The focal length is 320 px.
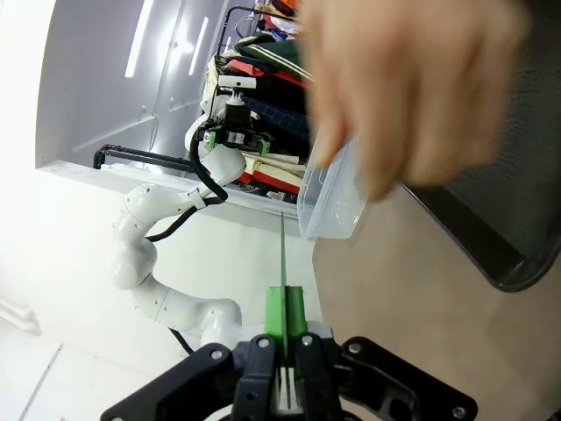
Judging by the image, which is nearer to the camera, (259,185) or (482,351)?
(482,351)

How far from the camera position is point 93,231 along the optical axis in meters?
1.914

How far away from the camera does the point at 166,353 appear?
2.434 meters

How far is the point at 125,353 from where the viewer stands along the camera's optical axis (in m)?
2.479

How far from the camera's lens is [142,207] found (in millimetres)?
744

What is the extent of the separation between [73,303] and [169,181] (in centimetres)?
139.1

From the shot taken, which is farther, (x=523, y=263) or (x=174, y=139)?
(x=174, y=139)

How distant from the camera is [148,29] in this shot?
2.823 metres

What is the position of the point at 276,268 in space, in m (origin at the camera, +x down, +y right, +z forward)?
(0.336, -0.030, 2.027)

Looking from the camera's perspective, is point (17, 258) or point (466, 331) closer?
point (466, 331)

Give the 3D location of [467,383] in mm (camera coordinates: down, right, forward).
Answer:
(161, 180, 237)

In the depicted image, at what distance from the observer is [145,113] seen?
3.589m

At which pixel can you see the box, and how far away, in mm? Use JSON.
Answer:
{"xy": [337, 202], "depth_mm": 584}

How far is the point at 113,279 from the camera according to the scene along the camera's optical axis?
2.418ft

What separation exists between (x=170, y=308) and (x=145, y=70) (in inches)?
129.13

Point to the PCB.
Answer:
(282, 254)

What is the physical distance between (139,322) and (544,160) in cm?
263.9

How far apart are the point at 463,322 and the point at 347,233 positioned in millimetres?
376

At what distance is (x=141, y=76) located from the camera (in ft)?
10.275
